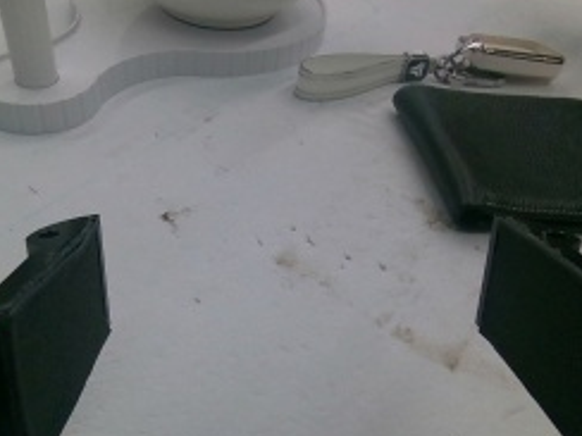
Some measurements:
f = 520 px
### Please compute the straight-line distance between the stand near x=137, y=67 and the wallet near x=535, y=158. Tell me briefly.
~20.8 centimeters

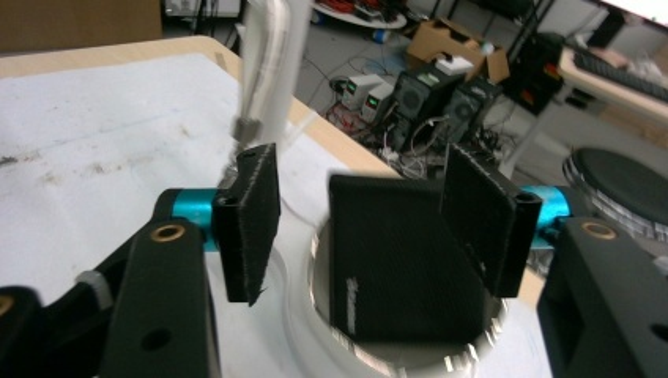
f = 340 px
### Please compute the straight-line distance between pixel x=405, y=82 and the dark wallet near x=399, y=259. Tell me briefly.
~135.5 centimeters

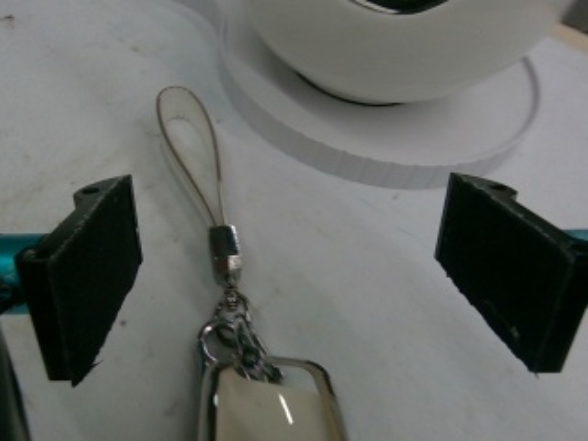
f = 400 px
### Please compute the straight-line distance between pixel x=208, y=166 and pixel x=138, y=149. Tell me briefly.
~3.1 centimeters

